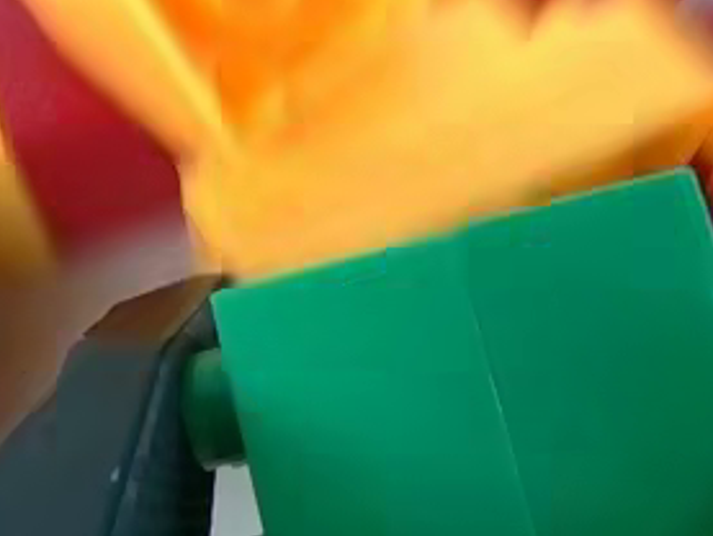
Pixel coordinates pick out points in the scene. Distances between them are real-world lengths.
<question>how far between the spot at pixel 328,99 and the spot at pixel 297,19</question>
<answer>0.4 inches</answer>
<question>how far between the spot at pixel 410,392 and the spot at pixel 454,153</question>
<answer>1.5 inches</answer>
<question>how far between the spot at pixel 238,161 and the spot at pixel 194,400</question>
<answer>1.4 inches</answer>
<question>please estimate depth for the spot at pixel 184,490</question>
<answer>3.4 inches</answer>
